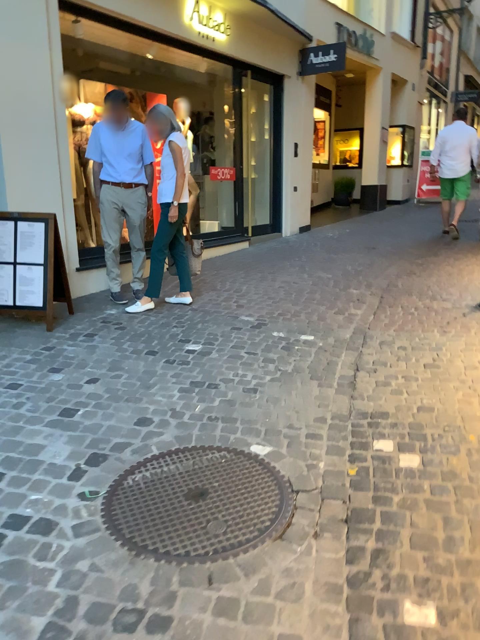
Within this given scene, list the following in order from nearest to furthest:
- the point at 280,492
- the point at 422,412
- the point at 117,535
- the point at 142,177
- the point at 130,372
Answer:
the point at 117,535 → the point at 280,492 → the point at 422,412 → the point at 130,372 → the point at 142,177

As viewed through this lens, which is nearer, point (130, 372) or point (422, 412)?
point (422, 412)

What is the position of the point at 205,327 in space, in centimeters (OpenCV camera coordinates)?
(-26, 11, 405)

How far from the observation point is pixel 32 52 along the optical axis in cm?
414

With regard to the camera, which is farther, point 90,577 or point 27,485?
point 27,485

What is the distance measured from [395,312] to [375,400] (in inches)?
65.5

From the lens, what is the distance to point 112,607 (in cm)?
156

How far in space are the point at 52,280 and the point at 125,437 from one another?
189 cm

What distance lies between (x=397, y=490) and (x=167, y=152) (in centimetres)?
335

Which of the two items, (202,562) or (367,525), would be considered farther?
(367,525)

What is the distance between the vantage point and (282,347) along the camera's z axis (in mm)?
3658

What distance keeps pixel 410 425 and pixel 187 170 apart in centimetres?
294

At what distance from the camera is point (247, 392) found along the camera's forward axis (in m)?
2.98

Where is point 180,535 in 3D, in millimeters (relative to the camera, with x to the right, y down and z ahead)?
(-206, 776, 1861)

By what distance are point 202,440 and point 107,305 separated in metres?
2.45

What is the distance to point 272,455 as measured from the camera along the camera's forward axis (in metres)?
2.37

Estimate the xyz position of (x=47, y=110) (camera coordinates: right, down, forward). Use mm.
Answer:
(-1535, -1627, 4266)

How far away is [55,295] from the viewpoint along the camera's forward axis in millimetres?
4031

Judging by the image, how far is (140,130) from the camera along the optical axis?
15.2 feet

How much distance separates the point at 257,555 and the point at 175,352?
75.5 inches

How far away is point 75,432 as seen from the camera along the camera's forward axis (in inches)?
100

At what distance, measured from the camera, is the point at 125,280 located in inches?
188

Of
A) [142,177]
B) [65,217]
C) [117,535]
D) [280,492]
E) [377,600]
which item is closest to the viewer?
[377,600]
